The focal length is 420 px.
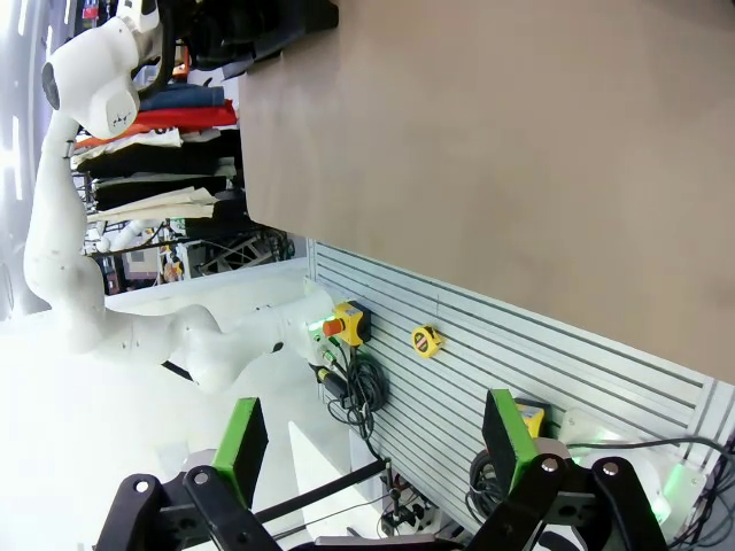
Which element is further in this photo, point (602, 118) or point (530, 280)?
point (530, 280)

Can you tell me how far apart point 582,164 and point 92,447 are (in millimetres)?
1827

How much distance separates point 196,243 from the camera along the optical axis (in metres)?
3.385

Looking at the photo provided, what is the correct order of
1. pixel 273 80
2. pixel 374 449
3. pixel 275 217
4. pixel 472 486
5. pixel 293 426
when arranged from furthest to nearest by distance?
1. pixel 293 426
2. pixel 374 449
3. pixel 275 217
4. pixel 273 80
5. pixel 472 486

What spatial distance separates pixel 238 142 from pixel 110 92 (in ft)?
5.050

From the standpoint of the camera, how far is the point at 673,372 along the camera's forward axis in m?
0.403

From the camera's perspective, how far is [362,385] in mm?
1003

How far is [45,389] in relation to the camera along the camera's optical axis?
48.37 inches

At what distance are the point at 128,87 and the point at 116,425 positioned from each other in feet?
4.768

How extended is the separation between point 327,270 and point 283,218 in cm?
22.4

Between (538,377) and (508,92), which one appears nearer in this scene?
(508,92)

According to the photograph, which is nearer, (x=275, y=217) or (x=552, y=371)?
(x=552, y=371)

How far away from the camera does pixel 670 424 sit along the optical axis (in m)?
0.409

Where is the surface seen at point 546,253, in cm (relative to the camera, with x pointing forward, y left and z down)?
(39.2, -17.9, -3.0)

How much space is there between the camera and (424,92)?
1.566 ft

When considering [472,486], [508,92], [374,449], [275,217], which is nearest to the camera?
[508,92]

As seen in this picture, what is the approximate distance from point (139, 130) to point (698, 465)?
2.007 metres

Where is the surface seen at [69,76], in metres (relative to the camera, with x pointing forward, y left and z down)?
(0.377, 0.371, -0.257)

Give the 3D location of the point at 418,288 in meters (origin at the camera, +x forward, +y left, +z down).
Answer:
(0.796, -0.098, 0.012)

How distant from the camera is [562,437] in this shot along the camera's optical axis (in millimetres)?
547

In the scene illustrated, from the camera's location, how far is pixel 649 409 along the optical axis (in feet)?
1.426

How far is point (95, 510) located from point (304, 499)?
138.8 cm

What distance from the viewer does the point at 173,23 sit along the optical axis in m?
0.452
